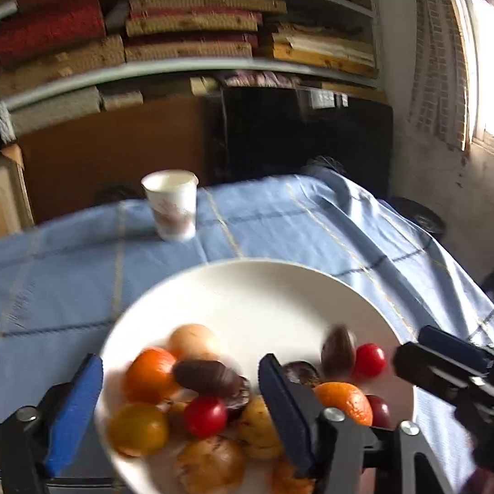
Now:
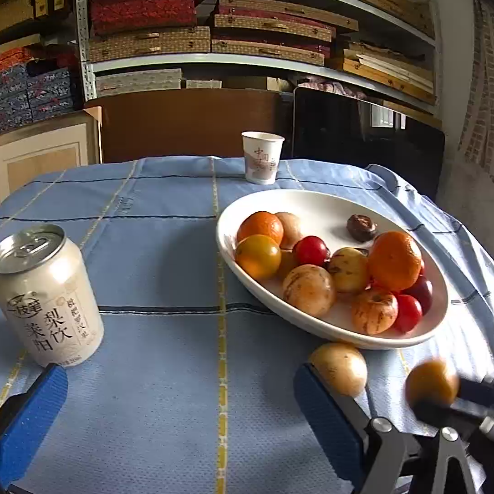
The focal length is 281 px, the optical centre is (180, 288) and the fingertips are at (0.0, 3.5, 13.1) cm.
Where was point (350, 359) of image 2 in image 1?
out of view
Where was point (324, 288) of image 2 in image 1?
[224, 474]
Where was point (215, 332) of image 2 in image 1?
out of view
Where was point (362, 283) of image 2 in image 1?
[280, 454]
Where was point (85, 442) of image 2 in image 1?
out of view
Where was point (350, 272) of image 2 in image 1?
[263, 447]
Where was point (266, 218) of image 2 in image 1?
[150, 364]
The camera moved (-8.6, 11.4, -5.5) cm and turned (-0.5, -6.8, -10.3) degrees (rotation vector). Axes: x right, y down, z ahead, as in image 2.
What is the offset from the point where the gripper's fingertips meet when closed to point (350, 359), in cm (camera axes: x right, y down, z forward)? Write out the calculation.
Match in image 1: out of view, so can't triangulate
Depth by eye ≈ 14.9 cm
Right of the camera ≈ 10.7 cm
Down from the camera ≈ 4.4 cm
Offset = (right, down, depth) - fingertips = (10.7, 4.4, 14.9) - (0.0, 3.5, 13.1) = (10.7, 0.9, 1.8) cm
If I closed now, would that point be between the fingertips? no
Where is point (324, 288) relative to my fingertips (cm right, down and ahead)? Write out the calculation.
Match in image 1: (224, 474)
Lens distortion: too large to triangulate
Depth by eye ≈ 18.7 cm
Right of the camera ≈ 10.6 cm
Down from the camera ≈ 0.0 cm
Offset = (right, down, depth) - fingertips = (10.6, 0.0, 18.7) - (0.0, 3.5, 13.1) = (10.6, -3.5, 5.6) cm
If I closed now, would that point be between the fingertips? no
